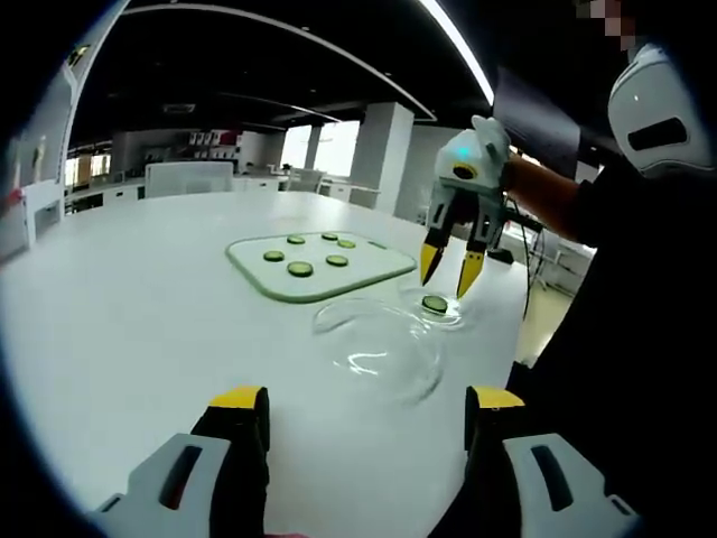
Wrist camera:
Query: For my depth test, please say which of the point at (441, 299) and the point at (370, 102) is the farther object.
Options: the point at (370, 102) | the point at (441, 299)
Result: the point at (370, 102)
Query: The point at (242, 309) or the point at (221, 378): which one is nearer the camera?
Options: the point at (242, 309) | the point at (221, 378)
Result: the point at (221, 378)
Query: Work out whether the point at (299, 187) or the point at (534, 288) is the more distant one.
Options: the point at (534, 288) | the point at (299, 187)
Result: the point at (534, 288)
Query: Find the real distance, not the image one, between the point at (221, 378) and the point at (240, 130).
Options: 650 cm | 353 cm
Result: 650 cm
